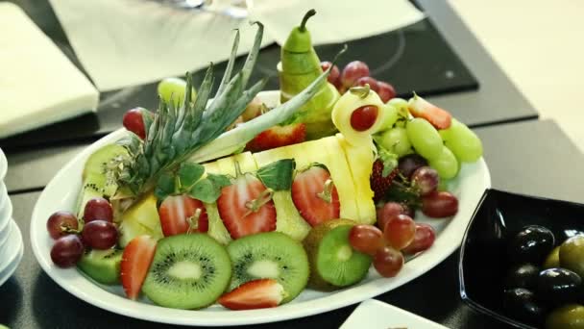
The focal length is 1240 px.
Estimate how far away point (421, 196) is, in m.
0.720
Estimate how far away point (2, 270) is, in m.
0.659
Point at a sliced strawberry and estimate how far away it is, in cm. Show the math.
Pixel: (254, 295)
Opposite edges: (218, 301), (283, 290)
Apparent size = sqrt((283 - 218)**2 + (301 - 290)**2) = 66 px
True size ~ 3.5 cm
Distance from the camera = focal length * true size / apparent size = 1240 * 3.5 / 66 = 65.8 cm
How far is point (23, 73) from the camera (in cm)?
84.4
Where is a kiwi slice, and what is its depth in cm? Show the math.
Pixel: (187, 271)
Opposite edges: (142, 291), (228, 255)
Apparent size = sqrt((228 - 142)**2 + (291 - 255)**2) = 93 px
True size ~ 4.9 cm
Distance from the camera = focal length * true size / apparent size = 1240 * 4.9 / 93 = 65.3 cm
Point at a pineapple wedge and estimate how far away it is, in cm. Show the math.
Pixel: (284, 199)
Opposite edges: (268, 151), (297, 240)
Apparent size = sqrt((297 - 268)**2 + (240 - 151)**2) = 94 px
True size ~ 5.1 cm
Distance from the camera = focal length * true size / apparent size = 1240 * 5.1 / 94 = 67.3 cm
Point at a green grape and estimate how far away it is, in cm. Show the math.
Pixel: (462, 141)
Opposite edges: (449, 128), (477, 159)
Apparent size = sqrt((477 - 449)**2 + (159 - 128)**2) = 42 px
True size ~ 2.5 cm
Distance from the camera = focal length * true size / apparent size = 1240 * 2.5 / 42 = 73.8 cm
